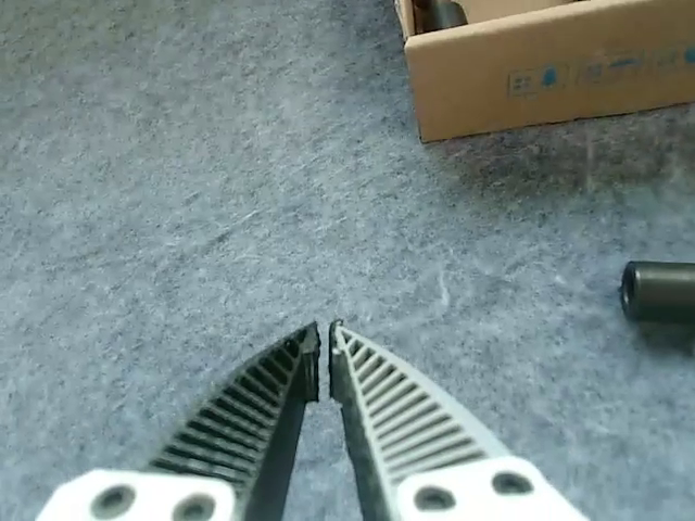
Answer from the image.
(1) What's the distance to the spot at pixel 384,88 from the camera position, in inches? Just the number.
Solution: 8.5
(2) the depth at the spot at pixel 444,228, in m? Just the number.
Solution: 0.181
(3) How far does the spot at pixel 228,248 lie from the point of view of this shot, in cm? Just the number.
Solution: 20.3
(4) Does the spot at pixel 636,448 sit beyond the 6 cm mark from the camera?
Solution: yes
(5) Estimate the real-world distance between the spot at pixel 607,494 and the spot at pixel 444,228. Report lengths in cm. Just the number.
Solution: 9.6
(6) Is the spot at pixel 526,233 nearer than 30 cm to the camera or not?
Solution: yes
